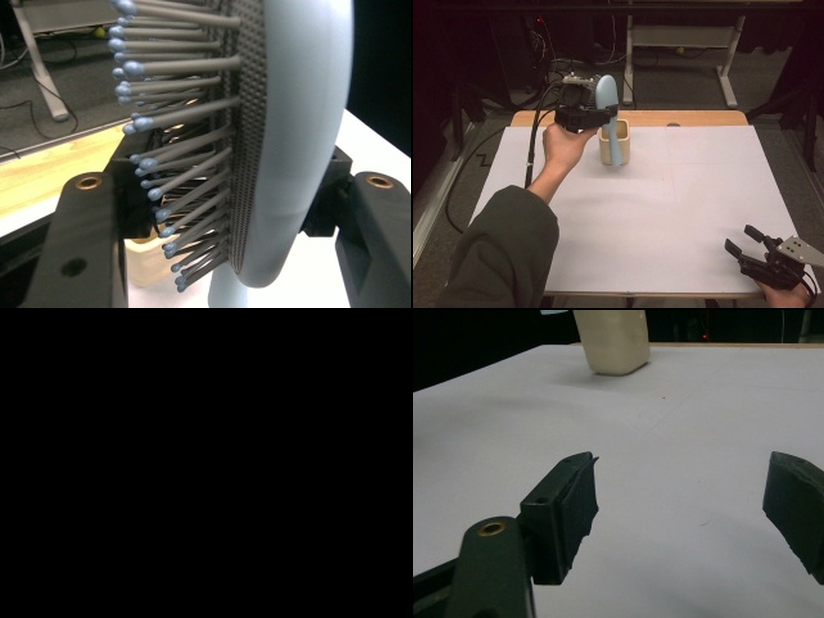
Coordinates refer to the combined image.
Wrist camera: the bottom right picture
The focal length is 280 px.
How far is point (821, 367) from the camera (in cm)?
33.2
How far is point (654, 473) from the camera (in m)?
0.21
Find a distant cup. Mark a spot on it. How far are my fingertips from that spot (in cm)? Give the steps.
Where the fingertips would meet: pixel (679, 480), depth ≈ 11.2 cm
Distant cup: pixel (615, 342), depth ≈ 37.8 cm
Forward = object depth - fingertip depth = 37.8 - 11.2 = 26.6 cm
Right of the fingertips ≈ -6.7 cm
Down from the fingertips ≈ -17.1 cm
Distance = √(forward² + right² + down²) = √(26.6² + (-6.7)² + (-17.1)²) = 32.3 cm
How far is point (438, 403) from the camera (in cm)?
43.3
